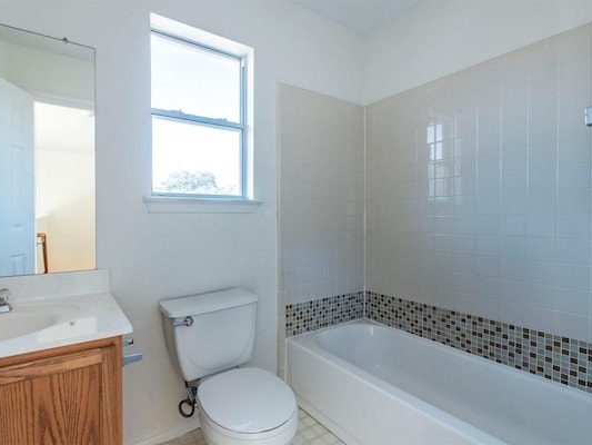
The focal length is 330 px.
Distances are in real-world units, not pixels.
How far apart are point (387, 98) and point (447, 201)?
86 centimetres

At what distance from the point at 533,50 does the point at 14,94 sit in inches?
95.0

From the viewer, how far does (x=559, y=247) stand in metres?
1.66

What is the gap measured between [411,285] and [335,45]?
1.75 m

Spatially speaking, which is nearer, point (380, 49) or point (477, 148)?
point (477, 148)

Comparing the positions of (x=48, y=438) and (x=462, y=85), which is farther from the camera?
(x=462, y=85)

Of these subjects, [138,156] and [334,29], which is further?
[334,29]

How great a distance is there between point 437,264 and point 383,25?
5.60ft

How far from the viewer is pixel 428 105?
2.17m

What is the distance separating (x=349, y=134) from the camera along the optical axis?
2.47 meters

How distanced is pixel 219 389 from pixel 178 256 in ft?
2.24

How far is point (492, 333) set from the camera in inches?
74.5

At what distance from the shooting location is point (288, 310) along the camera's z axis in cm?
214

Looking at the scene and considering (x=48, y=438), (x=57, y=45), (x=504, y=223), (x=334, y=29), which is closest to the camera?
(x=48, y=438)

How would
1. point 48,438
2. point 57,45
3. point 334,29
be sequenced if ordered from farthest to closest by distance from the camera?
point 334,29
point 57,45
point 48,438

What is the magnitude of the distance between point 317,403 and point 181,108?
185cm

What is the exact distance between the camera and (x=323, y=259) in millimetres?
2316

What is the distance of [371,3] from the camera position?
217 cm

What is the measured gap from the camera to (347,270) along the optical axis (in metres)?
2.46

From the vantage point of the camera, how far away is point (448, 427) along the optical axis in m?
1.33

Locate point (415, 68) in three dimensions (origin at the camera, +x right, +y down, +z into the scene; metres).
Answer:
(0.78, -1.01, 2.23)

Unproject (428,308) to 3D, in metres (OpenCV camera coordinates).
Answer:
(0.84, 0.55, 2.19)

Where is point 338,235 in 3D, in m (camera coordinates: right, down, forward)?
(0.30, 0.09, 2.40)
